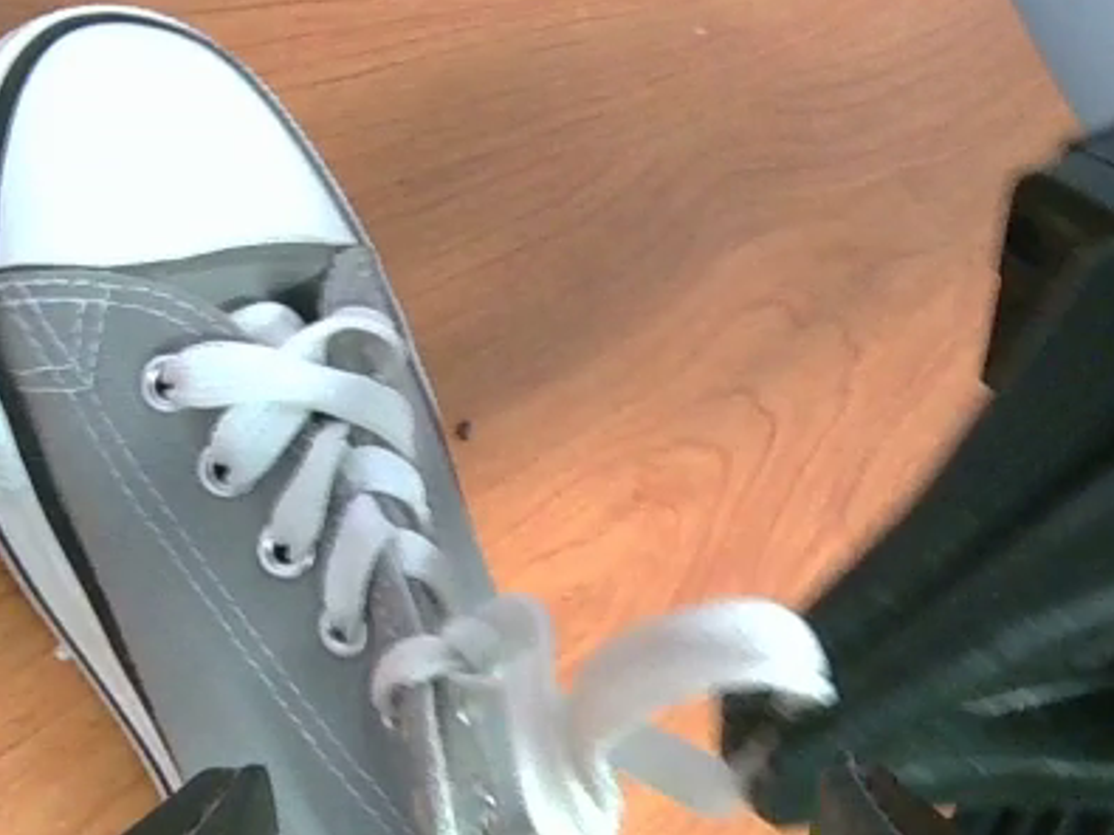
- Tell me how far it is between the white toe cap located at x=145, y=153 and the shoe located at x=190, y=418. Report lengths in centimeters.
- roughly 4.9 centimeters
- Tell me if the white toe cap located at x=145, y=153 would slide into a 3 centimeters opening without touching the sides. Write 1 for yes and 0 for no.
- 0
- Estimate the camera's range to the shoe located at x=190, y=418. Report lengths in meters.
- roughly 0.177 meters
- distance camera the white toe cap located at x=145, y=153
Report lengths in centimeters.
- roughly 19.0 centimeters
